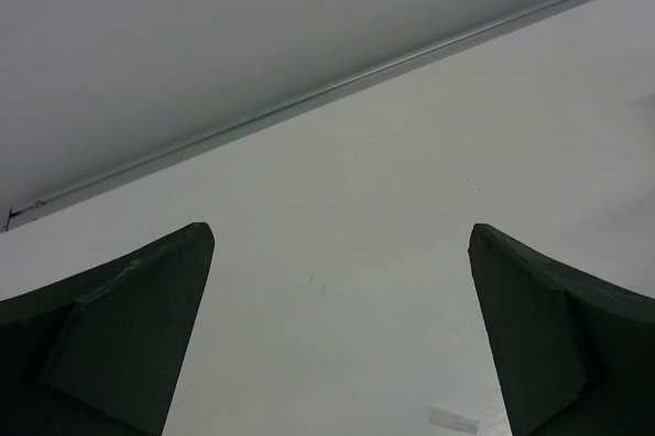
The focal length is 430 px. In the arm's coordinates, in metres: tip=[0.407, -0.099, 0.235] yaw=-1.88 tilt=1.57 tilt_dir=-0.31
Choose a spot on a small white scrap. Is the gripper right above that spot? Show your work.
Small white scrap: pixel (454, 421)
Going straight down, the gripper lands at: (405, 395)
Offset right in the picture ≈ 0.035 m
Offset up in the picture ≈ -0.019 m
Picture right, in the arm's axes = (cos(yaw), sin(yaw)) = (cos(-1.88), sin(-1.88)) = (-0.304, -0.953)
Picture up, in the arm's axes = (-sin(yaw), cos(yaw)) = (0.953, -0.304)
Move = offset right * picture right + offset up * picture up = 0.035 * (-0.304, -0.953) + (-0.019) * (0.953, -0.304) = (-0.029, -0.028) m
Goal = tip + move = (0.407, -0.099) + (-0.029, -0.028) = (0.378, -0.127) m
Distance to move = sqrt((-0.029)^2 + (-0.028)^2) = 0.040 m
Lined up (within 0.02 m)? 0.040 >= 0.02, so no
